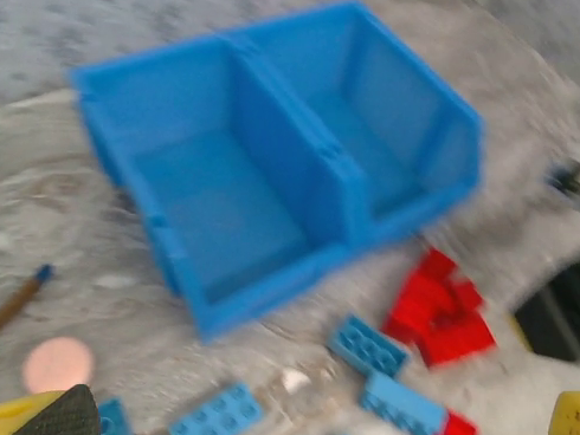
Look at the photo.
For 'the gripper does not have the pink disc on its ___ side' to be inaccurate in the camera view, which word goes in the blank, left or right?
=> Left.
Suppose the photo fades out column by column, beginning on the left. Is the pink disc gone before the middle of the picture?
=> Yes.
